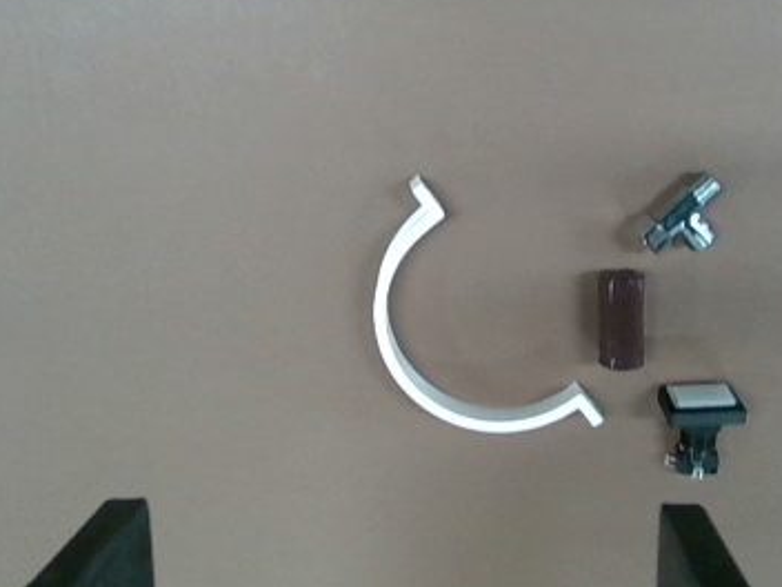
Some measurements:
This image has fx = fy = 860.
how much further does the gripper need to advance to be level with the short brown cylinder seen at [620, 287]
A: 15.2 centimetres B: 59.5 centimetres C: 24.0 centimetres D: 37.8 centimetres
Answer: D
So is the white curved plastic clip seen at [478, 416] left of the fingers, or right of them?
A: left B: right
Answer: B
What's the along-axis gap between the gripper tips and the white curved plastic clip seen at [478, 416]?
A: 25.1 centimetres B: 39.4 centimetres C: 62.0 centimetres
Answer: B
In this picture, the short brown cylinder seen at [620, 287] is left of the gripper or right?
A: left B: right
Answer: B
